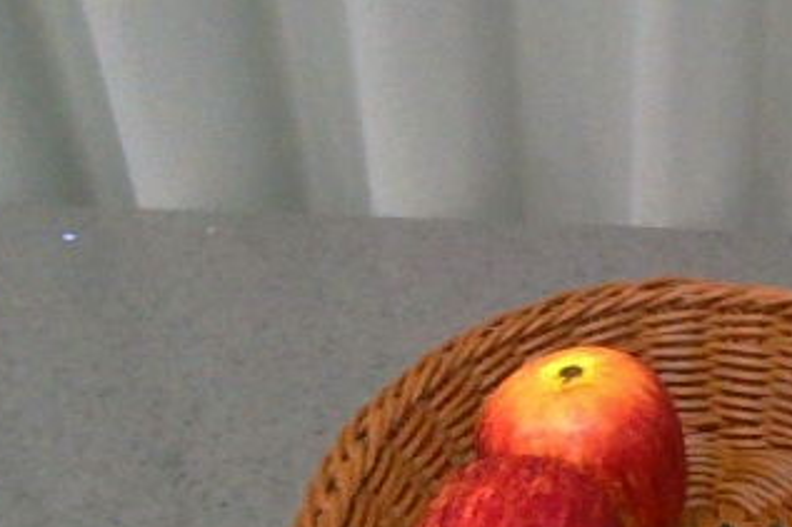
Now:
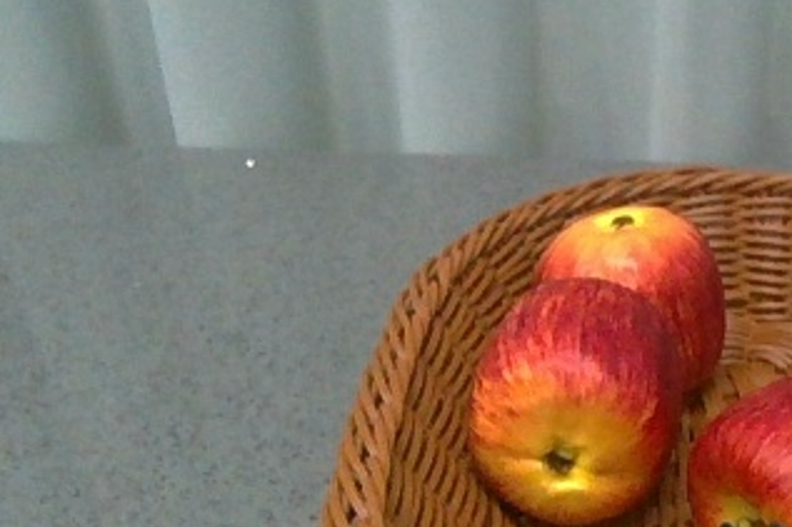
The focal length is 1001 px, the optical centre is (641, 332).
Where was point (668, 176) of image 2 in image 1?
[634, 290]
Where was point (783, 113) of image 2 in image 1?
[776, 169]
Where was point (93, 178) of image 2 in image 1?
[45, 247]
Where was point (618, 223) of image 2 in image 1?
[565, 375]
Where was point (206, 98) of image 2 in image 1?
[165, 157]
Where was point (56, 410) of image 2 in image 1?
out of view
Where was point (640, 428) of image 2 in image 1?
out of view
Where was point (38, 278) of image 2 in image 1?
out of view
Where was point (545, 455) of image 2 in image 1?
out of view
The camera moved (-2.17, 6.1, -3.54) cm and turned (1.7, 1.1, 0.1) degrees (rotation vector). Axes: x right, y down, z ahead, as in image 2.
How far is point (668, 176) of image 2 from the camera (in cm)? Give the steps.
Same point in image 1: (634, 290)
Lens distortion: small
Corrected for the turn = (634, 290) rotated by (-1.7, -1.1, -0.1) degrees = (615, 320)
Parallax in y = 320 - 176 = 144 px
Pixels from centre = 320 - 332 = -12 px
Depth = (focal length · move down - pixels from centre · move ahead) / parallax = (1001 · 6.1 - (-12) · (-3.54)) / 144 = (6106.1 - 42.48) / 144 = 6063.62 / 144 = 42.1 cm
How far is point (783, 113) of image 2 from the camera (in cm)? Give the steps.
Same point in image 1: (776, 169)
Lens distortion: small
Corrected for the turn = (776, 169) rotated by (-1.7, -1.1, -0.1) degrees = (756, 199)
Parallax in y = 199 - 113 = 86 px
Pixels from centre = 199 - 332 = -133 px
Depth = (focal length · move down - pixels from centre · move ahead) / parallax = (1001 · 6.1 - (-133) · (-3.54)) / 86 = (6106.1 - 470.82) / 86 = 5635.28 / 86 = 65.5 cm
